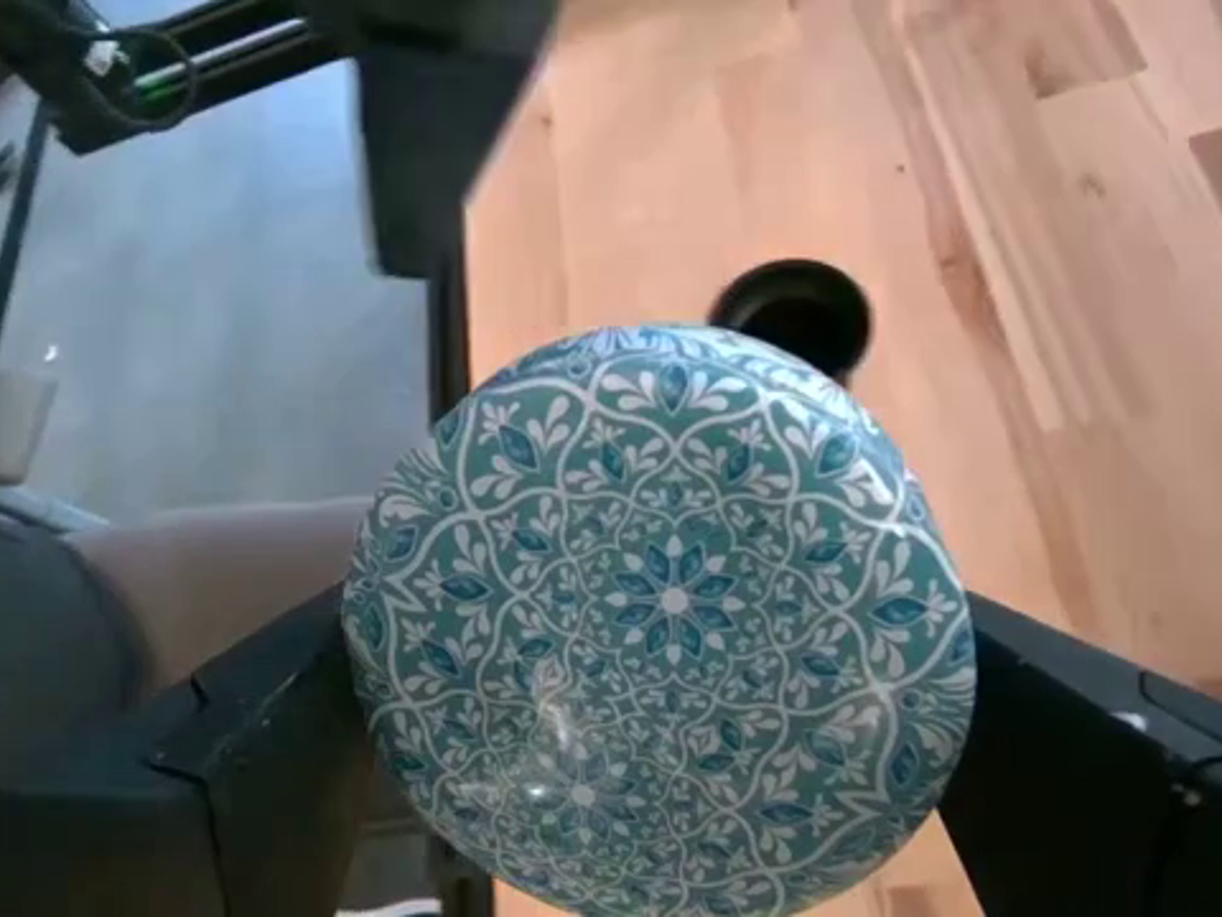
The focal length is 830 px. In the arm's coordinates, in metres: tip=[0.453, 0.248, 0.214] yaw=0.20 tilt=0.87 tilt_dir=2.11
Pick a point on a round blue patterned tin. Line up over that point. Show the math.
Round blue patterned tin: pixel (655, 620)
Where the gripper would land: (652, 597)
Error right in the image ≈ 0.008 m
Error up in the image ≈ -0.010 m
Image right, in the arm's axes = (cos(yaw), sin(yaw)) = (cos(0.20), sin(0.20)) = (0.980, 0.199)
Image up, in the arm's axes = (-sin(yaw), cos(yaw)) = (-0.199, 0.980)
Move = error right * image right + error up * image up = 0.008 * (0.980, 0.199) + (-0.010) * (-0.199, 0.980) = (0.010, -0.008) m
New position = tip + move = (0.453, 0.248) + (0.010, -0.008) = (0.463, 0.240) m
Length of the move = sqrt(0.010^2 + (-0.008)^2) = 0.013 m
Lined up before moving (within 0.02 m)? 0.013 < 0.02, so yes
